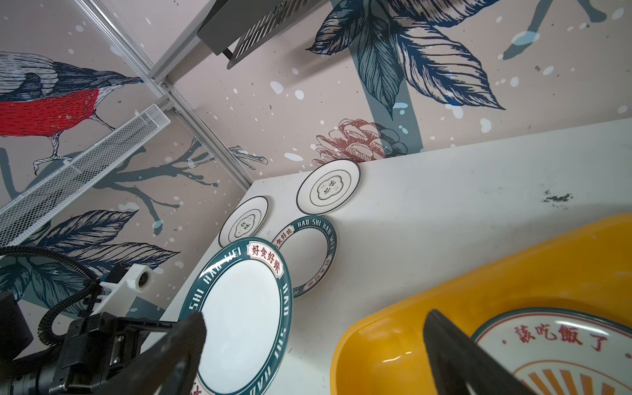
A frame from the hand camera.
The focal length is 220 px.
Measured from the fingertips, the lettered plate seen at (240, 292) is 9 in away.
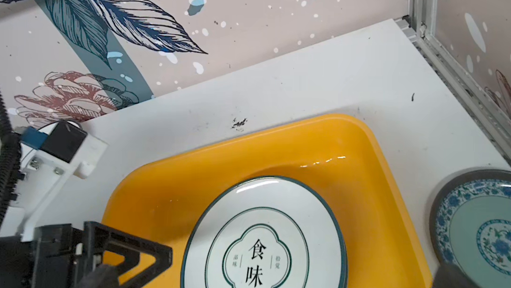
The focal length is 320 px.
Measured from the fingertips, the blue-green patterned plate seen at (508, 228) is 14 in away.
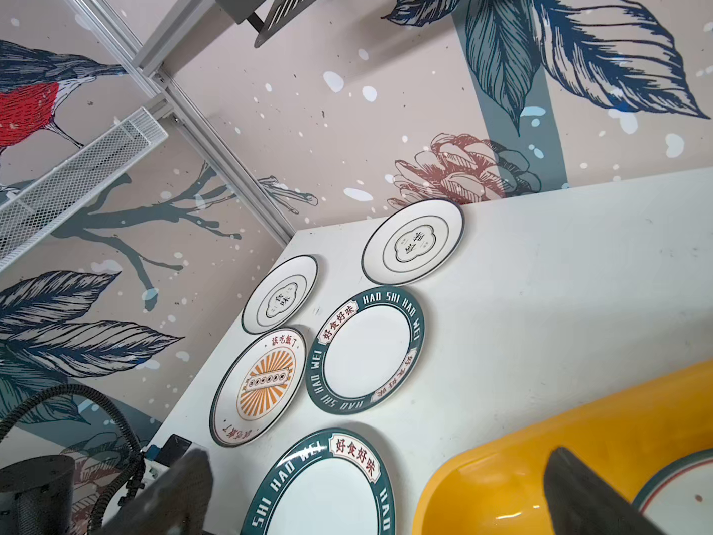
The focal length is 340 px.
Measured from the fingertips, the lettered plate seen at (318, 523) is 12 in away.
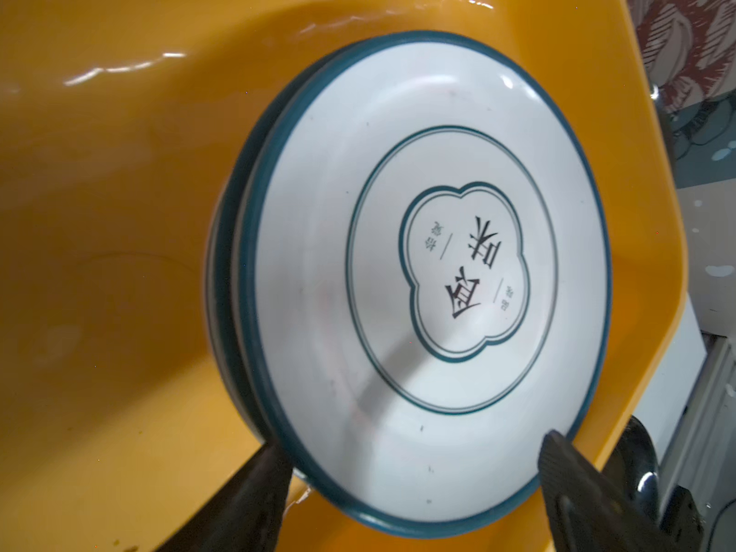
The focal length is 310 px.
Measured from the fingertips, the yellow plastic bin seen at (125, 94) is 6 in away.
